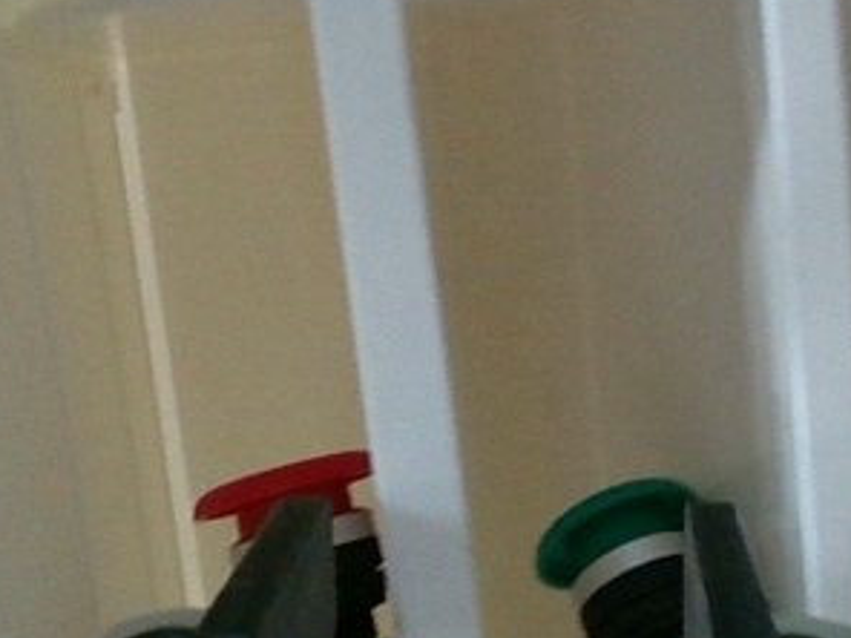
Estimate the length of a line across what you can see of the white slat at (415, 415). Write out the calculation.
Real size ≈ 1.2 cm
Opposite edges: (366, 422), (451, 411)
Size in pixels = √((451 - 366)² + (422 - 411)²) = 86 px
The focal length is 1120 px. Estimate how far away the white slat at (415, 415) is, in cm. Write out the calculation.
Depth = focal length × real size / size in pixels = 1120 × 1.2 / 86 = 15.6 cm
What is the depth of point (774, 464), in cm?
18.9
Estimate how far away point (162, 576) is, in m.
0.297
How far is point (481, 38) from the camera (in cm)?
22.4
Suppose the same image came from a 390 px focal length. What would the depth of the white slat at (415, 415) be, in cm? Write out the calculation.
Depth = focal length × real size / size in pixels = 390 × 1.2 / 86 = 5.4 cm
